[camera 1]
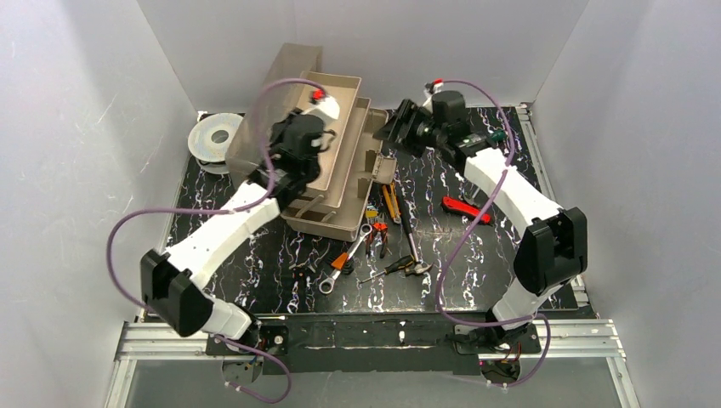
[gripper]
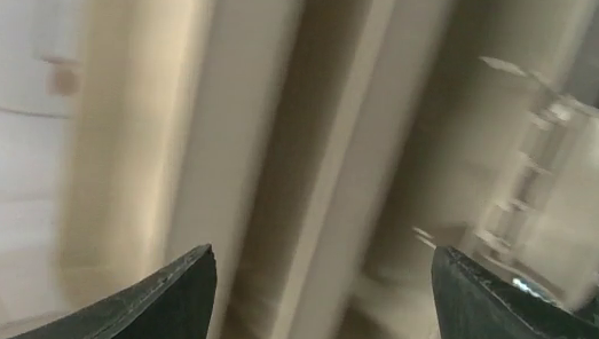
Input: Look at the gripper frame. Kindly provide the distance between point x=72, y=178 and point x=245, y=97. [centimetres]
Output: Around 19.6cm.
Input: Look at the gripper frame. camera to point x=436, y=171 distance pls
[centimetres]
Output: Around 37.0cm.
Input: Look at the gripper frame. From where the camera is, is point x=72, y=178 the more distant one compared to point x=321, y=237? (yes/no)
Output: Yes.
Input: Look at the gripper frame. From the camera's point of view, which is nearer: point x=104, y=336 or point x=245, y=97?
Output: Point x=104, y=336.
